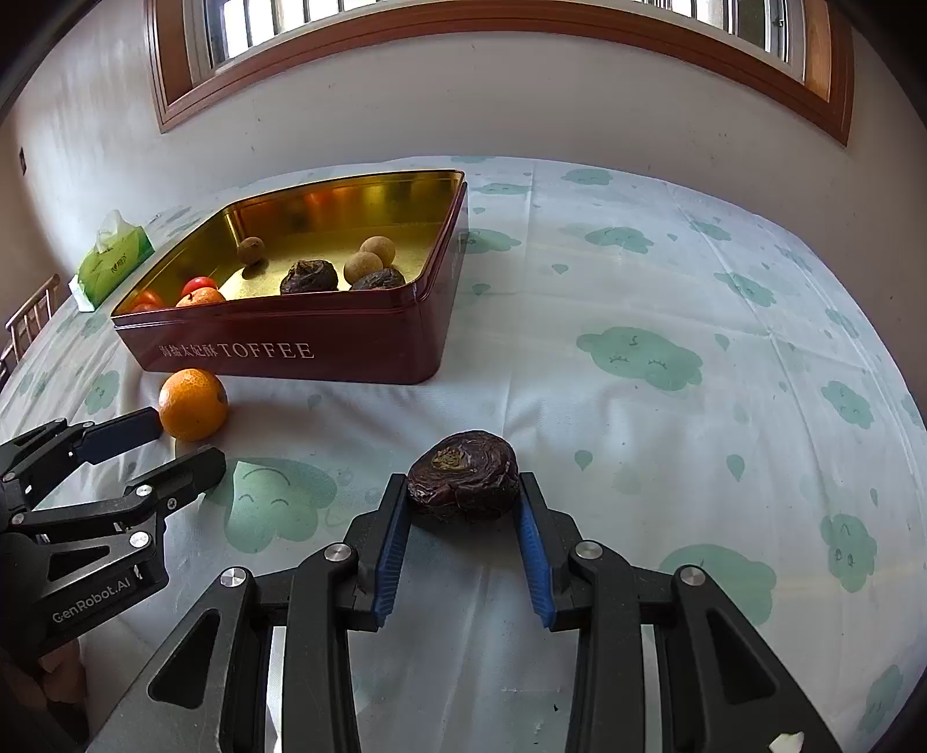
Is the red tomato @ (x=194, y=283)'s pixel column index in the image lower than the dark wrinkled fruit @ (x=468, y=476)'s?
Yes
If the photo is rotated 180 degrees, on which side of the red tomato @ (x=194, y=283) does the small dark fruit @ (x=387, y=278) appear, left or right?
Left
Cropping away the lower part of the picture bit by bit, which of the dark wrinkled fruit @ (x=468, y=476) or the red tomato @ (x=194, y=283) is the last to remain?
The red tomato
